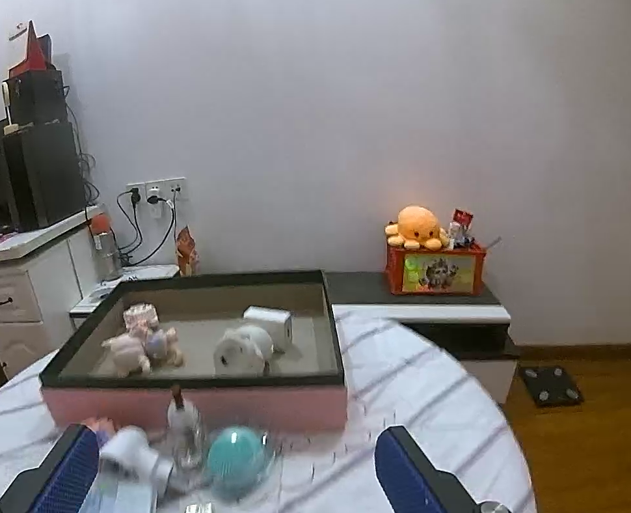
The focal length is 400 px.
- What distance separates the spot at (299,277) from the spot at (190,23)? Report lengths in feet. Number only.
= 4.0
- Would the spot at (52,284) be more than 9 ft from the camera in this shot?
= no
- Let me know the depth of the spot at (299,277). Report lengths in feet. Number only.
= 1.7
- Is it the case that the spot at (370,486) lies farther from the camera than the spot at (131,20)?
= no
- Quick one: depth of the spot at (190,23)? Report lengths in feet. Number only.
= 4.0
